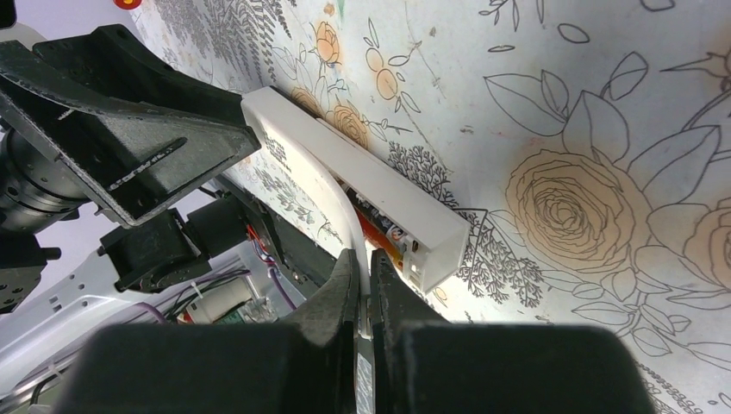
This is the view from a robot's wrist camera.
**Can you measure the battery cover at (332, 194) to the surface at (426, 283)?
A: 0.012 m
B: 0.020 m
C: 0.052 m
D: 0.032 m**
C

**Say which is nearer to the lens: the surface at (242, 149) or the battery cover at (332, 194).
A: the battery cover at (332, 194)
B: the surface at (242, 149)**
A

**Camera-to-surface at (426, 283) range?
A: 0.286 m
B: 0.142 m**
B

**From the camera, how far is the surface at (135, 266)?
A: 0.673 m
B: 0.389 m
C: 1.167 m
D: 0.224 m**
B

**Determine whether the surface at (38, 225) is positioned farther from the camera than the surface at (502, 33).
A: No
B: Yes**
B

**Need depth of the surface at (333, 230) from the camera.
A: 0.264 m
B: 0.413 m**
A

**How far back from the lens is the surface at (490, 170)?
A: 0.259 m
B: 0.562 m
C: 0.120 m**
C

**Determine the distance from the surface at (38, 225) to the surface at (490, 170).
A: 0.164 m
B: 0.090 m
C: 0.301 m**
C

